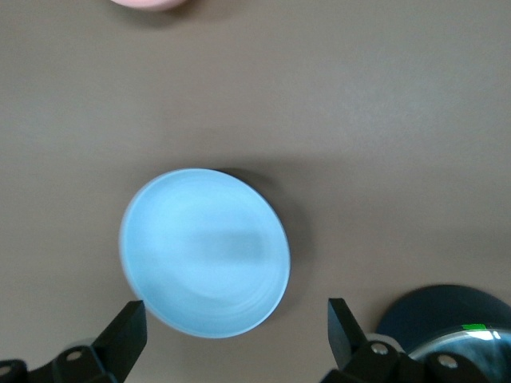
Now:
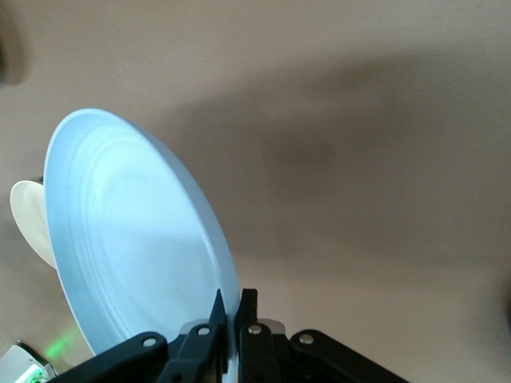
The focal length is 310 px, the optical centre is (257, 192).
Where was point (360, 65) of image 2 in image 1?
[260, 112]
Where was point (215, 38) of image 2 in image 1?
[138, 69]
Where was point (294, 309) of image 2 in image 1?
[181, 352]
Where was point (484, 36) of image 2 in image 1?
[348, 105]
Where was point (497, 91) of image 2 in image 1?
[358, 147]
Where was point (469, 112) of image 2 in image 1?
[340, 161]
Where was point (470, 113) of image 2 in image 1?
[341, 162]
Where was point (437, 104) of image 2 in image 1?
[318, 151]
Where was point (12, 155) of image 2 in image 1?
out of view
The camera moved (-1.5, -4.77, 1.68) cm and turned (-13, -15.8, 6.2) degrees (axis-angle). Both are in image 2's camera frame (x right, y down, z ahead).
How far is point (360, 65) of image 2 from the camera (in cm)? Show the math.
Same point in image 1: (260, 112)
Lens distortion: small
With the camera's turn undone = (260, 112) rotated by (13, 15.8, -6.2) degrees = (338, 21)
Disparity in y = 21 - 65 = -44 px
Pixels from centre = 21 - 192 = -171 px
Depth = (focal length * move down - pixels from centre * move ahead) / disparity = (310 * (-4.77) - (-171) * 1.68) / (-44) = (-1478.7 - (-287.28)) / (-44) = -1191.42 / (-44) = 27.1 cm
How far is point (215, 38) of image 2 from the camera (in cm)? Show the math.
Same point in image 1: (138, 69)
Lens distortion: small
With the camera's turn undone = (138, 69) rotated by (13, 15.8, -6.2) degrees = (204, 1)
Disparity in y = 1 - 38 = -37 px
Pixels from centre = 1 - 192 = -191 px
Depth = (focal length * move down - pixels from centre * move ahead) / disparity = (310 * (-4.77) - (-191) * 1.68) / (-37) = (-1478.7 - (-320.88)) / (-37) = -1157.82 / (-37) = 31.3 cm
